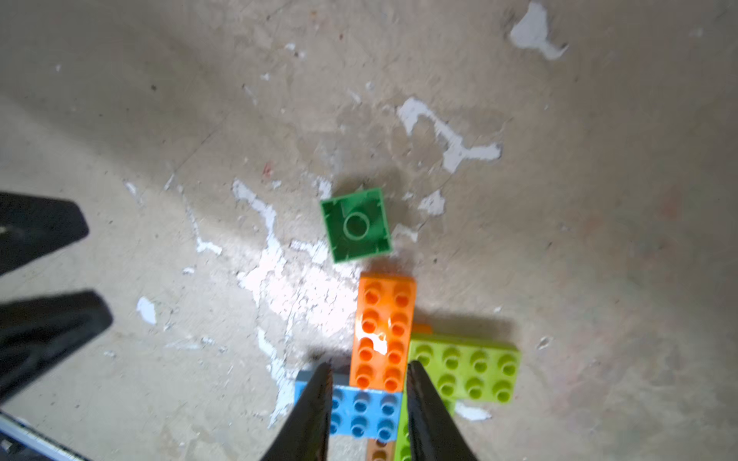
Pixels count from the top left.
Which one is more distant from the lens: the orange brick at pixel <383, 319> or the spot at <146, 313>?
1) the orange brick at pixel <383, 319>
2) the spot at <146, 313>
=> 2
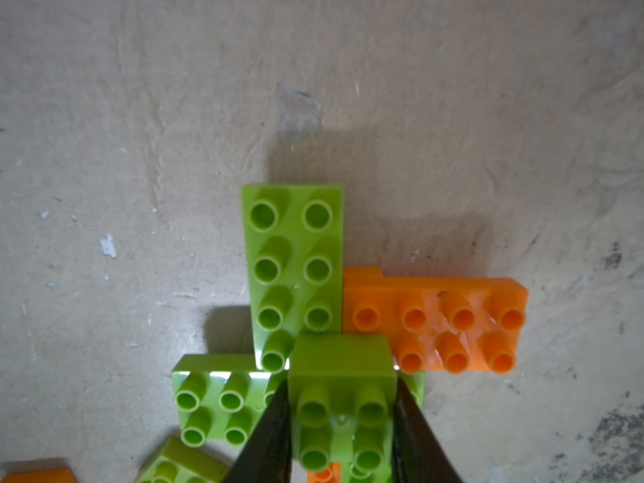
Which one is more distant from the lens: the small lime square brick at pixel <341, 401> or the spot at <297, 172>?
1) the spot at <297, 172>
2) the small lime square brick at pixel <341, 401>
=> 1
